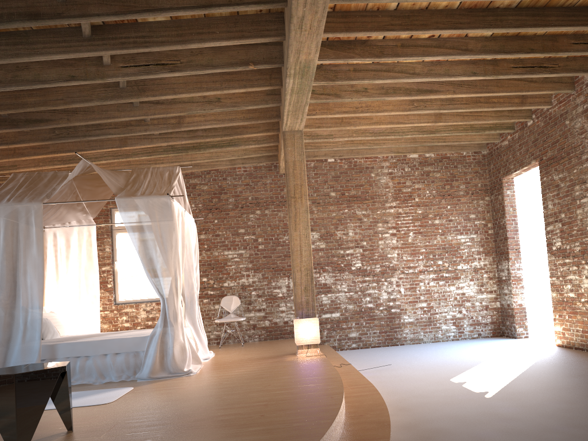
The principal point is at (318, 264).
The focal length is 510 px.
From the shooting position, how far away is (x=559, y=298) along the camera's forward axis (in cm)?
787

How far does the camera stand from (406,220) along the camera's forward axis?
9875 mm

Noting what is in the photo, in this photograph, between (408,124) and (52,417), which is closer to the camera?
(52,417)

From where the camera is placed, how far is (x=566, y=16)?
5.29 metres

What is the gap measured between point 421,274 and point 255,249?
324 centimetres

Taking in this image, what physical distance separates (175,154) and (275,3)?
14.5ft

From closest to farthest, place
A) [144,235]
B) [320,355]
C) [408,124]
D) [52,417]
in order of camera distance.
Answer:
[52,417], [144,235], [320,355], [408,124]

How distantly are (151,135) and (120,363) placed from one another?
366cm

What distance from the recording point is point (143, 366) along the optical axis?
575cm

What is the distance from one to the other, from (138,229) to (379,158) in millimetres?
5389

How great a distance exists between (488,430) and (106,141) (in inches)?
262

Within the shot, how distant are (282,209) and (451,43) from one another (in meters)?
4.70

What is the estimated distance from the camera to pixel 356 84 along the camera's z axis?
685cm

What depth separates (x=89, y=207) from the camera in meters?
7.32

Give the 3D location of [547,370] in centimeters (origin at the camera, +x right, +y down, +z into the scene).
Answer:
(275, 127, 610)

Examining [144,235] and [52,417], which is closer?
[52,417]

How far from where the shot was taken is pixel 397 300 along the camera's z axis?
9.77 m

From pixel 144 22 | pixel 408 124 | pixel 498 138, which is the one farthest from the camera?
pixel 498 138

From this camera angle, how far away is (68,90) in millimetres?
5903

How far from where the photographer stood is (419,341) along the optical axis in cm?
976

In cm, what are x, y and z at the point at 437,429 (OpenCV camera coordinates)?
(94, 130, 399)

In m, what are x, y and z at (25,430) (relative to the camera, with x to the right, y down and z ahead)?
(-1.78, 1.01, 3.08)
